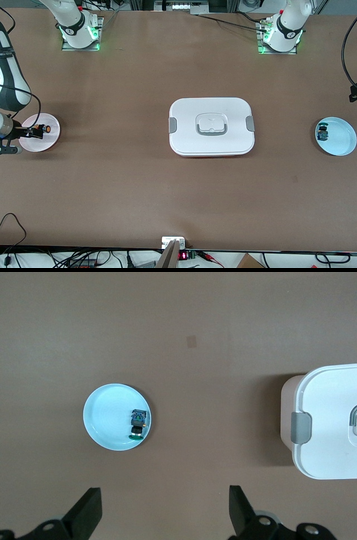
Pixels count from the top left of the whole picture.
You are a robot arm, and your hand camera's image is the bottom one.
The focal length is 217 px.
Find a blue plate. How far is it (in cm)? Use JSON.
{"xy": [108, 412], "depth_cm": 59.2}
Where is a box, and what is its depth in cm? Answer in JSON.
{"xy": [329, 420], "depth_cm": 42.5}
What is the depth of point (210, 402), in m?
0.581
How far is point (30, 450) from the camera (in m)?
0.623
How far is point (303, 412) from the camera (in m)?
0.425
